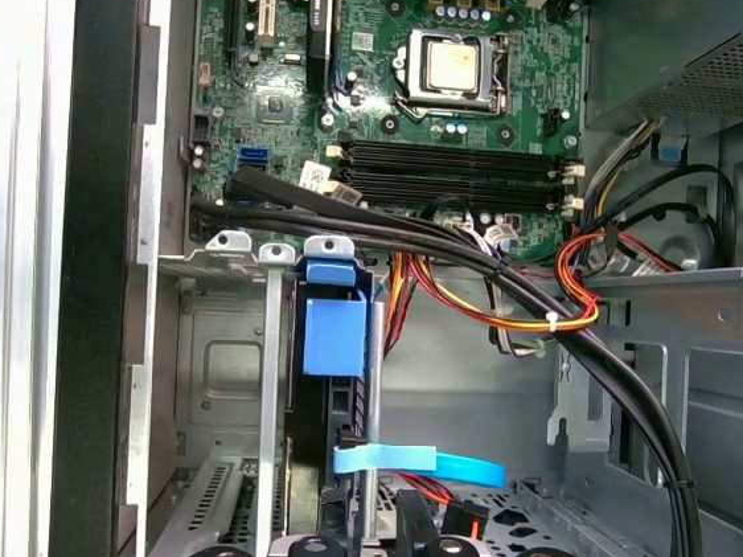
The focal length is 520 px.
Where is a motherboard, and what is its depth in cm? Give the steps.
Position in the image: (419, 95)
Edges: (194, 106), (579, 120)
Span in the image = sqrt((579 - 194)**2 + (120 - 106)**2) = 385 px
Real span ~ 24.6 cm
Distance = focal length * real span / span in the image = 520 * 24.6 / 385 = 33.2 cm
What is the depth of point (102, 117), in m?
0.16
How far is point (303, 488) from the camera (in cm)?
18.4
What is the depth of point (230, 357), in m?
0.33
